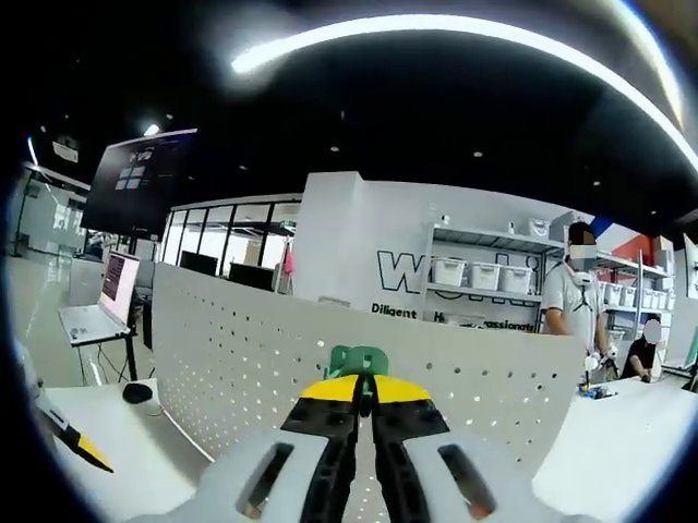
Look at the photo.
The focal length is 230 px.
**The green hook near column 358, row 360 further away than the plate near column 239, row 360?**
No

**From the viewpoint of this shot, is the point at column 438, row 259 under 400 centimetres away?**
Yes

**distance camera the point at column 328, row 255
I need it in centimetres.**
273.3 centimetres

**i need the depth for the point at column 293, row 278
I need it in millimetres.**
2810 millimetres

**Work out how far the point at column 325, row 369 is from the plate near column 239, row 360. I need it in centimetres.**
12.4 centimetres

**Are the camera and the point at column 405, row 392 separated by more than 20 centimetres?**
No

